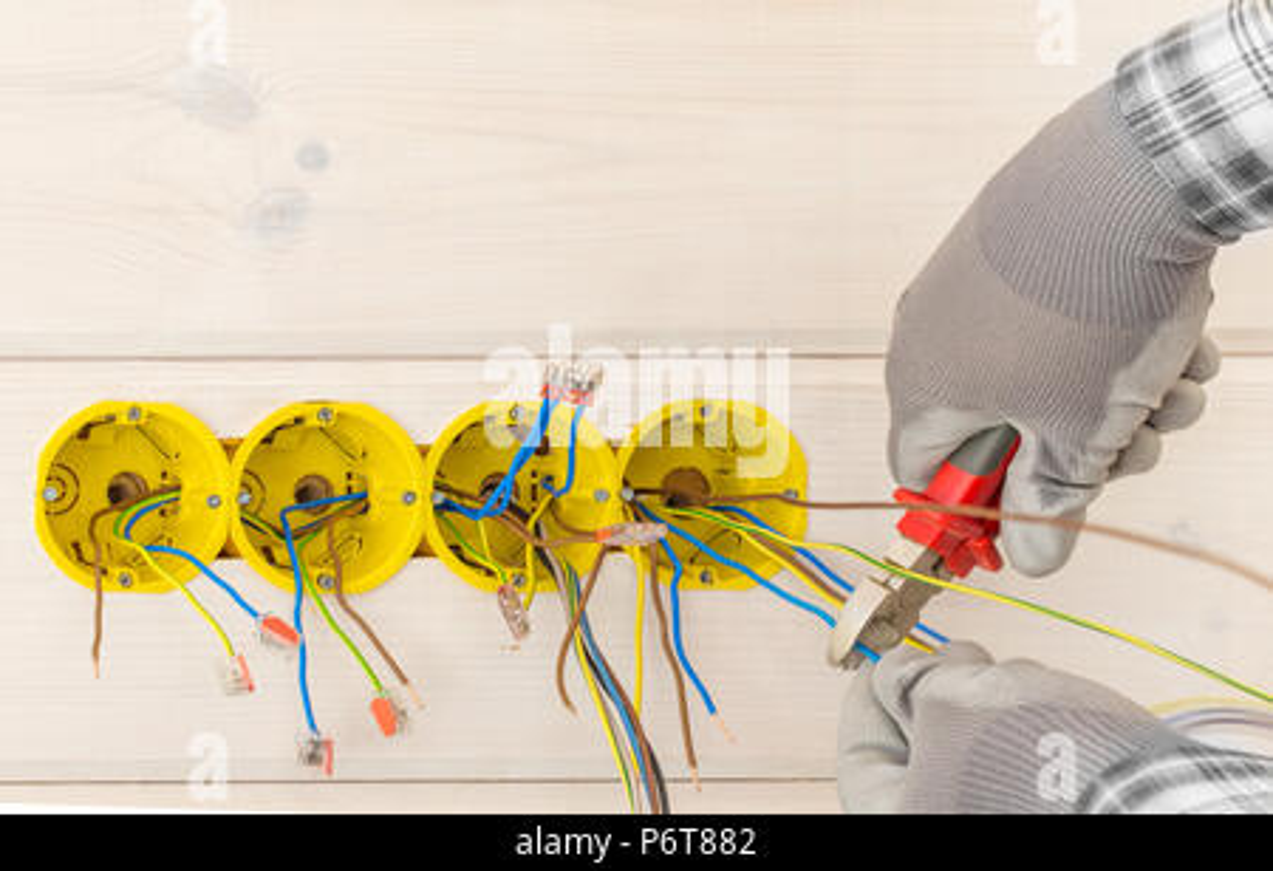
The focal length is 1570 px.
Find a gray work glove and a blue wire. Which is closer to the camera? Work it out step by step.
Gray work glove: pixel (1059, 329), depth: about 52.6 cm
Blue wire: pixel (756, 578), depth: about 58.7 cm
Depths: 52.6 < 58.7
Closer: gray work glove
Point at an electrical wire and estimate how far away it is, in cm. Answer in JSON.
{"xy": [589, 677], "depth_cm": 58.1}
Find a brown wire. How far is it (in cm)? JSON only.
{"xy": [618, 688], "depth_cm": 57.2}
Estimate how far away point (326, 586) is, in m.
0.60
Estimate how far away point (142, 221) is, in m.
0.60
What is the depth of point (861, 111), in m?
0.60
